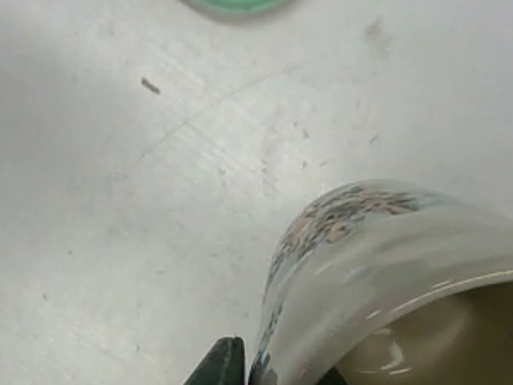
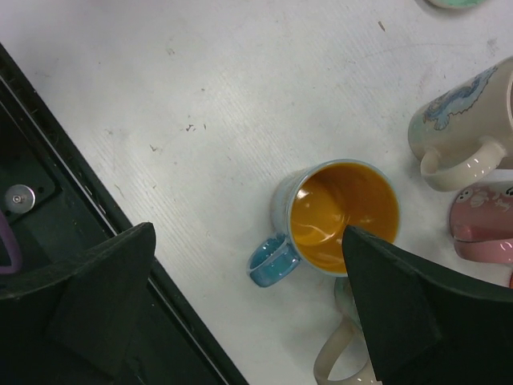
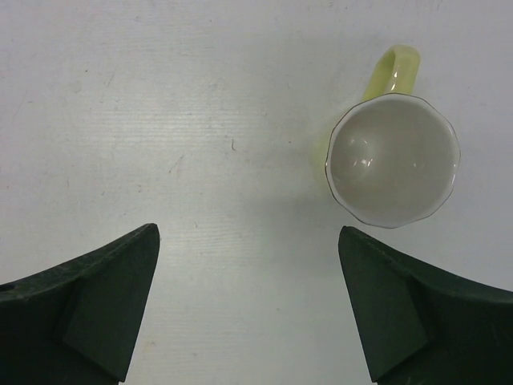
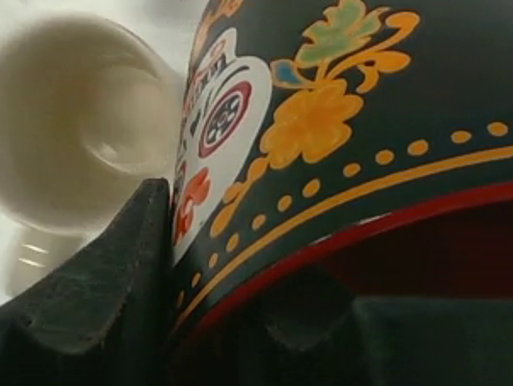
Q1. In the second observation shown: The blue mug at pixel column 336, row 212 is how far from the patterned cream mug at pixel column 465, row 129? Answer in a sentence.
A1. A string stretched from the patterned cream mug at pixel column 465, row 129 to the blue mug at pixel column 336, row 212 would measure 13.6 cm.

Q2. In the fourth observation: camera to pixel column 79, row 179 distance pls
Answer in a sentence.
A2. Seen from the camera, pixel column 79, row 179 lies at a depth of 35.3 cm.

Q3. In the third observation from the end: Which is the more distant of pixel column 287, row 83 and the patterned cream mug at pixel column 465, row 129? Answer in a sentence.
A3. When pixel column 287, row 83 and the patterned cream mug at pixel column 465, row 129 are compared by camera distance, the farther is pixel column 287, row 83.

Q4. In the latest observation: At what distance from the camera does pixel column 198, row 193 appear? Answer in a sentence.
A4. Looking through the camera, pixel column 198, row 193 is about 10.2 cm away.

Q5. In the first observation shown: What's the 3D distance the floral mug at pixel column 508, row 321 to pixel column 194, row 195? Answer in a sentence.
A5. The estimated distance from pixel column 194, row 195 to the floral mug at pixel column 508, row 321 is 22.2 cm.

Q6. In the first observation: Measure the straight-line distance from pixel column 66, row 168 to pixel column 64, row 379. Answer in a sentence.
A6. The segment joining pixel column 66, row 168 and pixel column 64, row 379 has a length of 12.0 cm.

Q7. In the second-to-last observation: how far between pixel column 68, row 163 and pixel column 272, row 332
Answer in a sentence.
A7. The direct distance between pixel column 68, row 163 and pixel column 272, row 332 works out to 26.8 cm.

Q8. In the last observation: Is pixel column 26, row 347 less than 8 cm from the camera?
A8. Yes.

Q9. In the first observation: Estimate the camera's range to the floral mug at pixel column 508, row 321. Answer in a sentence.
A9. The camera sees the floral mug at pixel column 508, row 321 at a depth of 19.5 cm.

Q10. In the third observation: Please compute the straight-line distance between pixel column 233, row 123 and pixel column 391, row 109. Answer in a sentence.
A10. The actual distance between pixel column 233, row 123 and pixel column 391, row 109 is close to 15.0 cm.

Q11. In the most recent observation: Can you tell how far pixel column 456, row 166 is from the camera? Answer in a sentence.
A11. Looking through the camera, pixel column 456, row 166 is about 7.5 cm away.

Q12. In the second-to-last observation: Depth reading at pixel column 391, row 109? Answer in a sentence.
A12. The camera is separated from pixel column 391, row 109 by 19.2 cm.

